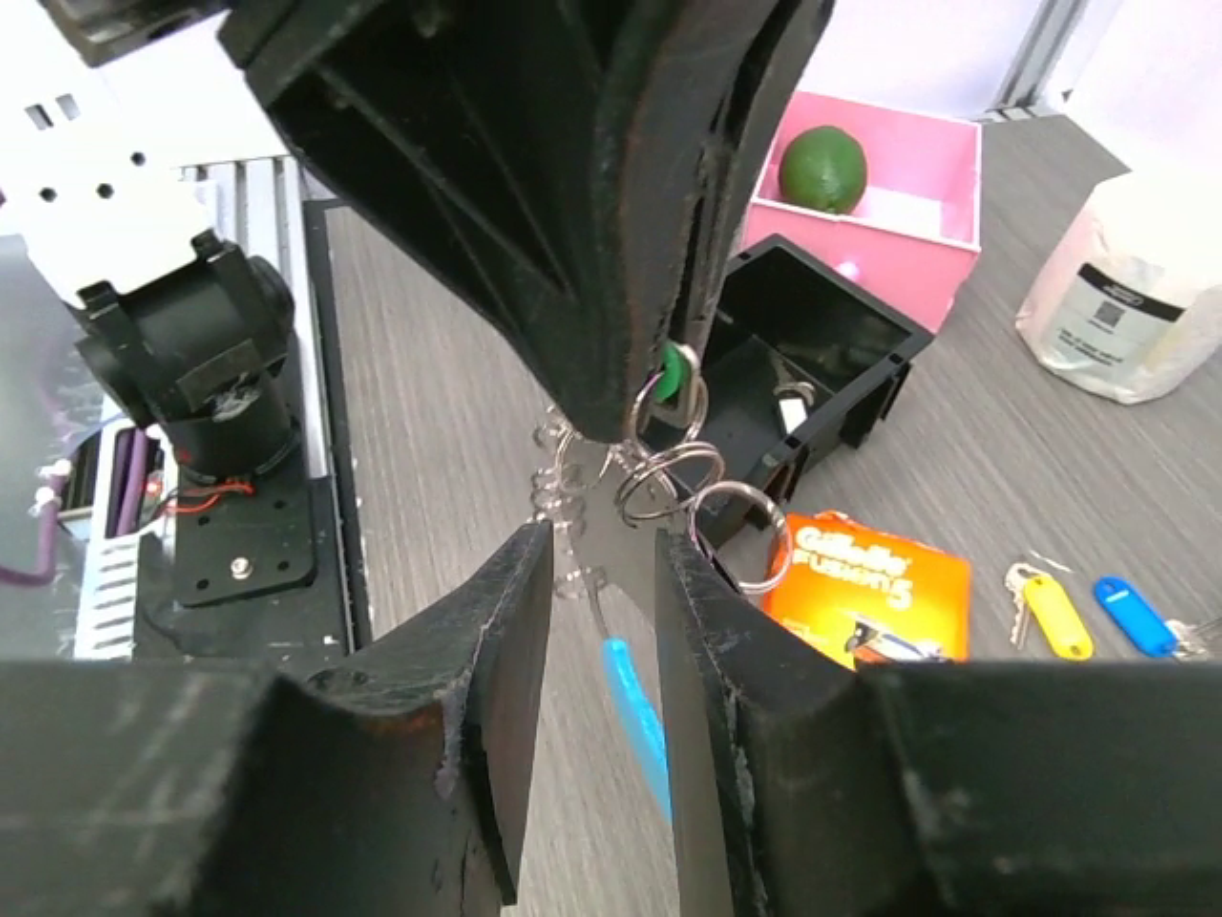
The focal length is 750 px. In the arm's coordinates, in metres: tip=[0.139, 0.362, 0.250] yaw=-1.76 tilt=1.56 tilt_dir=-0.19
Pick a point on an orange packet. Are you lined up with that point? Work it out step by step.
Orange packet: pixel (863, 593)
Spot straight below the gripper: (599, 547)
Gap right in the picture ~ 0.138 m
Gap up in the picture ~ 0.107 m, after correcting for the viewing angle (in raw pixels, the point is below the landing spot)
Picture right, in the arm's axes = (cos(yaw), sin(yaw)) = (cos(-1.76), sin(-1.76)) = (-0.188, -0.982)
Picture up, in the arm's axes = (-sin(yaw), cos(yaw)) = (0.982, -0.188)
Move = gap right * picture right + gap up * picture up = 0.138 * (-0.188, -0.982) + 0.107 * (0.982, -0.188) = (0.079, -0.156) m
Target = tip + move = (0.139, 0.362) + (0.079, -0.156) = (0.218, 0.206) m
Length of the move = sqrt(0.079**2 + (-0.156)**2) = 0.175 m
Lined up (within 0.02 m)? 0.175 >= 0.02, so no
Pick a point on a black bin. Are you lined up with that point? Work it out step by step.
Black bin: pixel (799, 323)
Spot straight below the gripper: (599, 547)
Gap right in the picture ~ 0.128 m
Gap up in the picture ~ 0.290 m
Picture right, in the arm's axes = (cos(yaw), sin(yaw)) = (cos(-1.76), sin(-1.76)) = (-0.188, -0.982)
Picture up, in the arm's axes = (-sin(yaw), cos(yaw)) = (0.982, -0.188)
Move = gap right * picture right + gap up * picture up = 0.128 * (-0.188, -0.982) + 0.290 * (0.982, -0.188) = (0.261, -0.180) m
Target = tip + move = (0.139, 0.362) + (0.261, -0.180) = (0.400, 0.182) m
Length of the move = sqrt(0.261**2 + (-0.180)**2) = 0.317 m
Lined up (within 0.02 m)? 0.317 >= 0.02, so no
